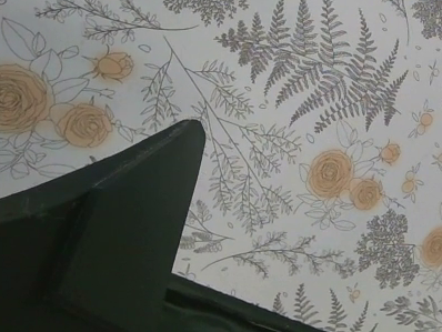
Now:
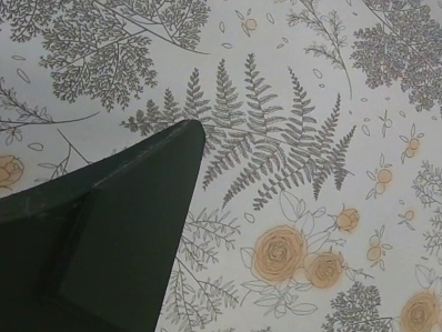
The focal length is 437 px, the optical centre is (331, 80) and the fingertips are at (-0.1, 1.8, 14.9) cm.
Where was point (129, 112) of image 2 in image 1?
[223, 29]
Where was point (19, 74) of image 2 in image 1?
out of view
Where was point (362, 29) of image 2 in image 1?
out of view
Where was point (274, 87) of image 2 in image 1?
[345, 24]
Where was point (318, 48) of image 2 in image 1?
out of view
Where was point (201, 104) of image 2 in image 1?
[283, 31]
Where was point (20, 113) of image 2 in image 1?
[135, 17]
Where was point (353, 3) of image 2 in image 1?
out of view
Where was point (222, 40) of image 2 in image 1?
out of view
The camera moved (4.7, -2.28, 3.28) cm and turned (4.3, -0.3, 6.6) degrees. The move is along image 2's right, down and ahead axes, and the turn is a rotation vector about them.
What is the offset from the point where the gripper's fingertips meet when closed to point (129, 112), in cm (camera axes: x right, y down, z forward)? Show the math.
Match in image 1: (223, 29)
Lens distortion: small
With the camera's turn undone = (223, 29) rotated by (-4.3, 0.3, -6.6) degrees = (223, 74)
Disparity in x = 223 - 129 = 94 px
Pixels from centre = 223 - 331 = -108 px
Depth = (focal length * move right - pixels from centre * move ahead) / disparity = (437 * 4.7 - (-108) * 3.28) / 94 = (2053.9 - (-354.24)) / 94 = 2408.14 / 94 = 25.6 cm
Right of the camera = (x - centre x) * depth / focal length = (129 - 331) * 25.6 / 437 = -11.8 cm
Down from the camera = (y - centre y) * depth / focal length = (112 - 80) * 25.6 / 437 = 1.9 cm
Offset = (right, down, depth) - fingertips = (-11.8, 1.9, 25.6) - (-0.1, 1.8, 14.9) = (-11.7, 0.1, 10.7) cm
Between the fingers? no
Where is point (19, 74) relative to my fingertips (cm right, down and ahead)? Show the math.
Match in image 1: out of view, so can't triangulate
Depth ~ 23.0 cm
Right of the camera ~ -16.6 cm
Down from the camera ~ -0.3 cm
Offset = (right, down, depth) - fingertips = (-16.6, -0.3, 23.0) - (-0.1, 1.8, 14.9) = (-16.5, -2.1, 8.1) cm
Between the fingers? no
